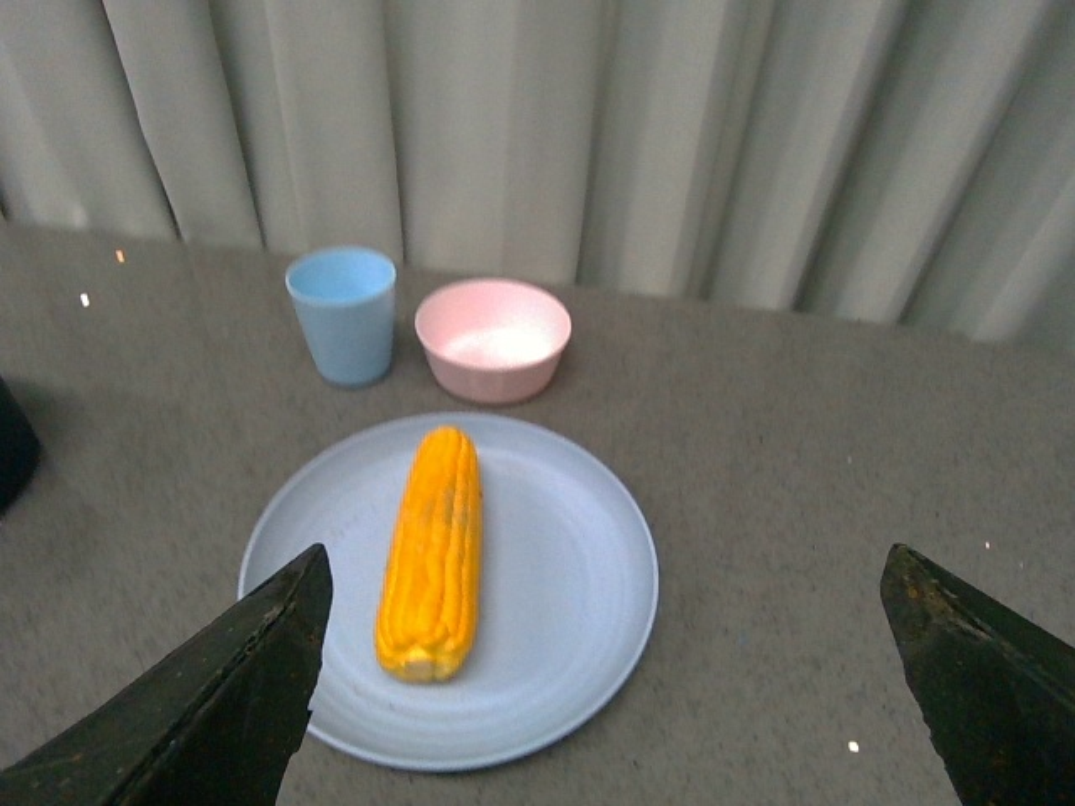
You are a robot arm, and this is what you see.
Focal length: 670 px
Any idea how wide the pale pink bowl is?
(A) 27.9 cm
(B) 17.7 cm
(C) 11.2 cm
(C) 11.2 cm
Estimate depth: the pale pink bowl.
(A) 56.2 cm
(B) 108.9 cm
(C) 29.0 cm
(A) 56.2 cm
